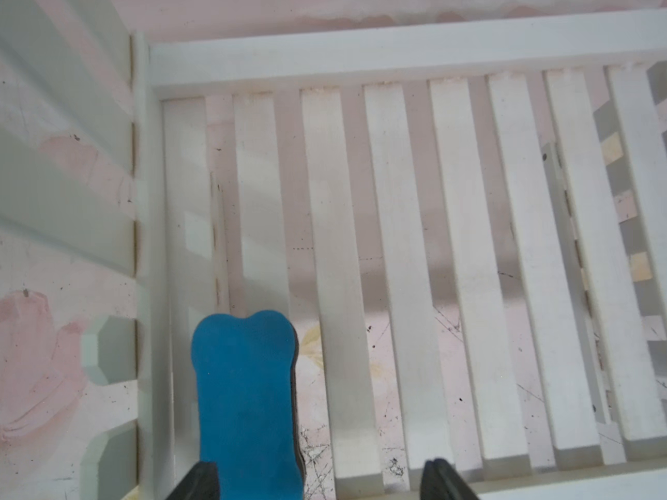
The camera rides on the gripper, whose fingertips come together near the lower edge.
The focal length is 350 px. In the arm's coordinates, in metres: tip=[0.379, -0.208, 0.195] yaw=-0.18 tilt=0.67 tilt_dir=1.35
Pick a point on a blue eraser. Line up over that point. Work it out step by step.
Blue eraser: pixel (245, 350)
Where the gripper would land: (317, 442)
Error right in the picture ≈ -0.026 m
Error up in the picture ≈ 0.034 m
Picture right, in the arm's axes = (cos(yaw), sin(yaw)) = (cos(-0.18), sin(-0.18)) = (0.984, -0.179)
Picture up, in the arm's axes = (-sin(yaw), cos(yaw)) = (0.179, 0.984)
Move = error right × picture right + error up × picture up = -0.026 × (0.984, -0.179) + 0.034 × (0.179, 0.984) = (-0.019, 0.038) m
Goal = tip + move = (0.379, -0.208) + (-0.019, 0.038) = (0.360, -0.170) m
Length of the move = √((-0.019)² + 0.038²) = 0.042 m
Lined up to begin with (within 0.02 m)? 0.042 ≥ 0.02, so no
